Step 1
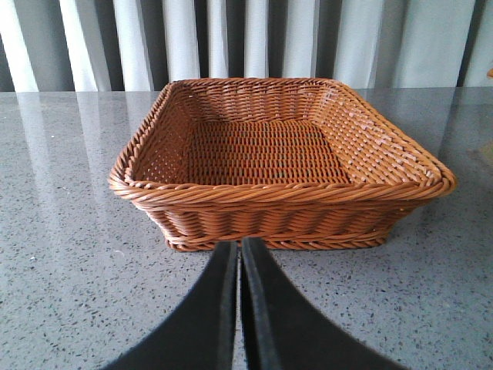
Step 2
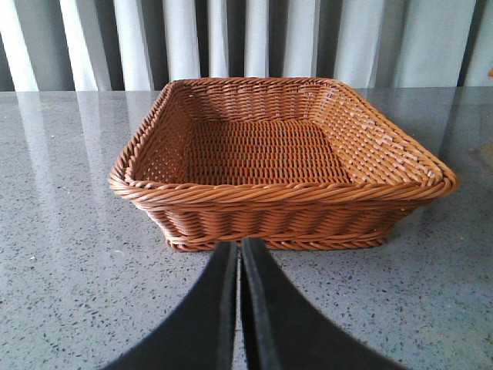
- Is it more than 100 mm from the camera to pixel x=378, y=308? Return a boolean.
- true
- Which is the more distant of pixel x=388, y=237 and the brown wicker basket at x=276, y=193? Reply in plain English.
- Between pixel x=388, y=237 and the brown wicker basket at x=276, y=193, the one lying at greater depth is pixel x=388, y=237.
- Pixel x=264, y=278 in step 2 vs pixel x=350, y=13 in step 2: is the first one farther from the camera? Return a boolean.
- false
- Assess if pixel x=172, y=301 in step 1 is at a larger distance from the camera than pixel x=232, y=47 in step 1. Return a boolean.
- false
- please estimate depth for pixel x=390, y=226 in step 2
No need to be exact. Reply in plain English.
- Pixel x=390, y=226 in step 2 sits 290 mm from the camera.
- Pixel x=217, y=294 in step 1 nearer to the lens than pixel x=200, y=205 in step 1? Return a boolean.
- true
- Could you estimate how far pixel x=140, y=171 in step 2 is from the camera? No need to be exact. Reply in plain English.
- Looking through the camera, pixel x=140, y=171 in step 2 is about 293 mm away.
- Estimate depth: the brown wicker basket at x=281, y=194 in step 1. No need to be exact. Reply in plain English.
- The range from the camera to the brown wicker basket at x=281, y=194 in step 1 is 244 mm.
